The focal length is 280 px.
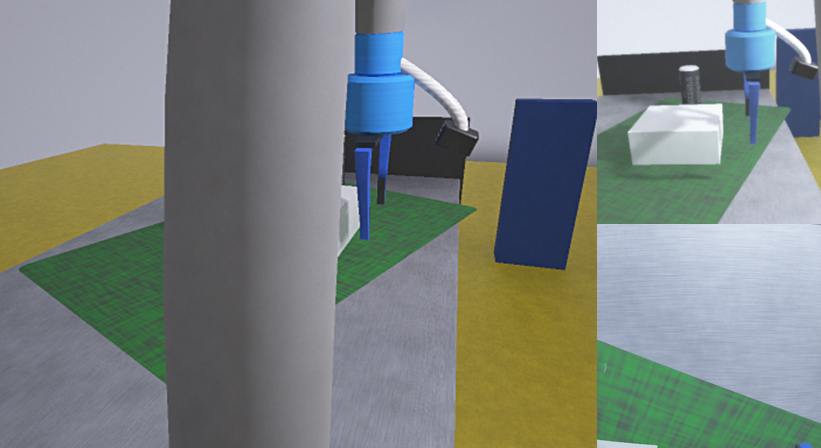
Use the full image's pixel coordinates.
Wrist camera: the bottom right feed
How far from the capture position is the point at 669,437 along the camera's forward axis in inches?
8.01

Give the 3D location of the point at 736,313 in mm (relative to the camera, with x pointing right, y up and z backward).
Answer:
(18, 14, -179)

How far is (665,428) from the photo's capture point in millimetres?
201

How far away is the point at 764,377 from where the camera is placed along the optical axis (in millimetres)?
193

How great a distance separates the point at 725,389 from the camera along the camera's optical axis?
19.4 centimetres

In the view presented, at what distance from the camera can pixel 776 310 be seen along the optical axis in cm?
17.9

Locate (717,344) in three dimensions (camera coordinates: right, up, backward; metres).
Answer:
(0.005, -0.005, -0.184)

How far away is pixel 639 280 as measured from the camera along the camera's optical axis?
0.17m

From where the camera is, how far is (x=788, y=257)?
170mm

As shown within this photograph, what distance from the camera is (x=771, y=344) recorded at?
7.32 inches

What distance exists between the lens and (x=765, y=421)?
0.669 ft
